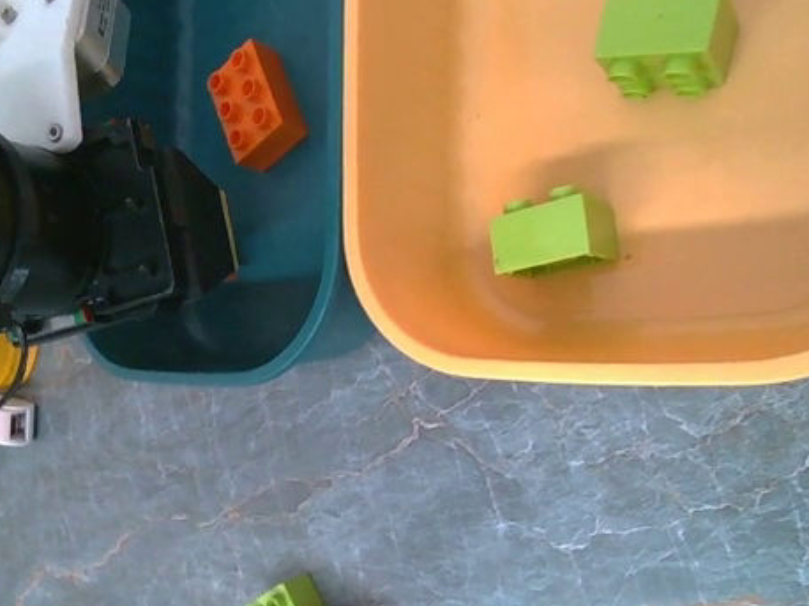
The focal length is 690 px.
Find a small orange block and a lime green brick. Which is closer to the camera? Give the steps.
Small orange block: pixel (257, 108), depth ≈ 30.9 cm
Lime green brick: pixel (670, 37), depth ≈ 19.5 cm
Depths: 19.5 < 30.9
Closer to the camera: lime green brick
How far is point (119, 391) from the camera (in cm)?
42.3
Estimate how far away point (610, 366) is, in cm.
17.9
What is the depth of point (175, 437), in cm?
39.2
